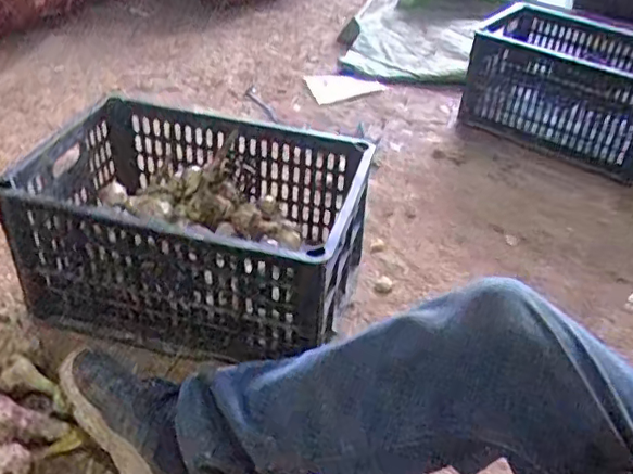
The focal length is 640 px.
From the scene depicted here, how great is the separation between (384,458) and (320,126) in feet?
3.428

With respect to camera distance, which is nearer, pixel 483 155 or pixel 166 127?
pixel 166 127

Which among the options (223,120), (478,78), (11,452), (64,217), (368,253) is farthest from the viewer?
(478,78)

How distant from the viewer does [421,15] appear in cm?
203.9

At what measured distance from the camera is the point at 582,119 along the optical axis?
144.5 cm

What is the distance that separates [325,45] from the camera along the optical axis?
1855mm

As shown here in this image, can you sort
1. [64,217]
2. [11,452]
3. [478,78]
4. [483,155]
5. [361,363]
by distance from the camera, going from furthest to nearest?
1. [478,78]
2. [483,155]
3. [64,217]
4. [11,452]
5. [361,363]

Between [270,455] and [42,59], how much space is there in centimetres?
141.1

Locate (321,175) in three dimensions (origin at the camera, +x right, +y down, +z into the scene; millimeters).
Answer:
(9, -98, 1010)

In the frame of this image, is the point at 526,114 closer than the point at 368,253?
No

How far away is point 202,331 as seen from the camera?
34.87 inches

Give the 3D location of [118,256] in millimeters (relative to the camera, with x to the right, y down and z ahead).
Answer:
(-257, 25, 847)

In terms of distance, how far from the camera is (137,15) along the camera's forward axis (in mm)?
1937

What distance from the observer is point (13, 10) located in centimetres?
169.5

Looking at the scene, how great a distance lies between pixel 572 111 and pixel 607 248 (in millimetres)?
392

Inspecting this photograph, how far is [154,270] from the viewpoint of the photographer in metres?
0.842

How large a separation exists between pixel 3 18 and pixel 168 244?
48.95 inches

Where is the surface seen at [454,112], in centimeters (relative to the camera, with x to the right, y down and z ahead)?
(35.9, -32.5, 163.6)

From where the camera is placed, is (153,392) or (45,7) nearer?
(153,392)

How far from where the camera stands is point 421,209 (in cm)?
125.5

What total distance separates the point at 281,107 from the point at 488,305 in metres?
1.107

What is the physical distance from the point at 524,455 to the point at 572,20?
128.6 centimetres

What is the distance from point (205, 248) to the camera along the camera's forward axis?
78.6cm
